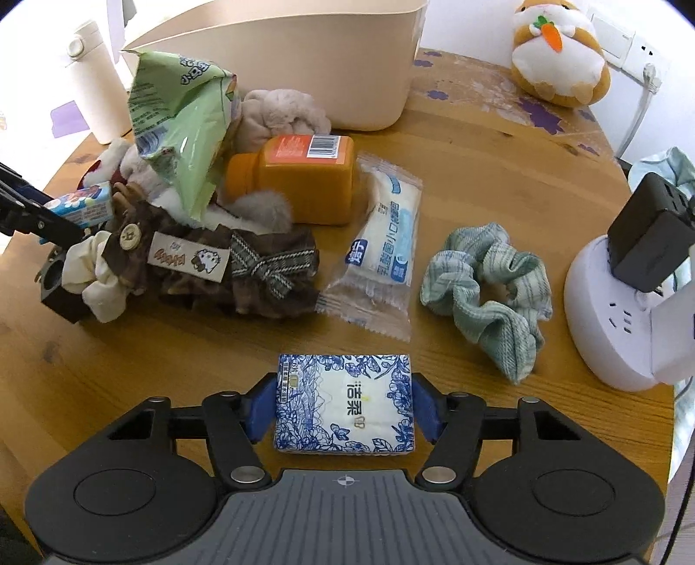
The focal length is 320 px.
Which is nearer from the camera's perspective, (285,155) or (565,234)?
(285,155)

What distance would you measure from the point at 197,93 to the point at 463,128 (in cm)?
24.5

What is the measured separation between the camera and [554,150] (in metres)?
0.26

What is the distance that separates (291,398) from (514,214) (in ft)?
0.68

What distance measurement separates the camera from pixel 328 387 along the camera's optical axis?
124 millimetres

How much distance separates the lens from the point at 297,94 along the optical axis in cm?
19.4

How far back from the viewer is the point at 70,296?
0.16m

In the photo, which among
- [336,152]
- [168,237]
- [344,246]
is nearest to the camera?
[168,237]

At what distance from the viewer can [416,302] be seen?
187 millimetres

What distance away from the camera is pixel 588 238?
0.688ft

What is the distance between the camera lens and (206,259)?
15.3 centimetres

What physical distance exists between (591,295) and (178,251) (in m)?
0.23

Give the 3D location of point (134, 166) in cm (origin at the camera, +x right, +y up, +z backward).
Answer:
(-15.2, 9.7, -17.8)

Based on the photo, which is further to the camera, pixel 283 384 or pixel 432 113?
pixel 432 113

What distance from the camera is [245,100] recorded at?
18.9 centimetres

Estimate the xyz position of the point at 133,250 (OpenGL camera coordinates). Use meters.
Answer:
(-0.117, 0.029, -0.146)

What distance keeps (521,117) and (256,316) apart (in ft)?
1.13
